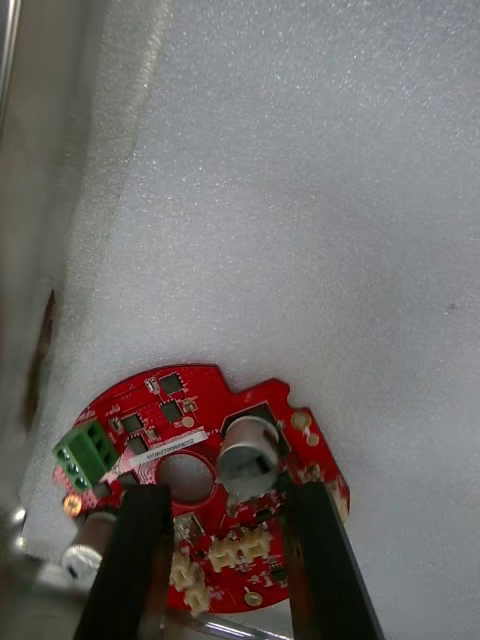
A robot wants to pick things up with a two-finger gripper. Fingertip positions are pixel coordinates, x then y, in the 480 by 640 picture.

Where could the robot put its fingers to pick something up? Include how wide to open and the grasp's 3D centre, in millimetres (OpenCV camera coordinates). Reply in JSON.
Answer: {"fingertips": [[51, 466], [133, 428]], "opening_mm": 32, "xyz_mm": [-43, 43, 121]}

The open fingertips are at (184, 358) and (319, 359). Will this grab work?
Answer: No

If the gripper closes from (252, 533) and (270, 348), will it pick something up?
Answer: Yes

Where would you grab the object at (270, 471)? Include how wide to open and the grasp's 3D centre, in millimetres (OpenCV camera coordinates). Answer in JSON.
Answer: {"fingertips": [[187, 435], [317, 455]], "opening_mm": 38, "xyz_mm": [6, 39, 114]}

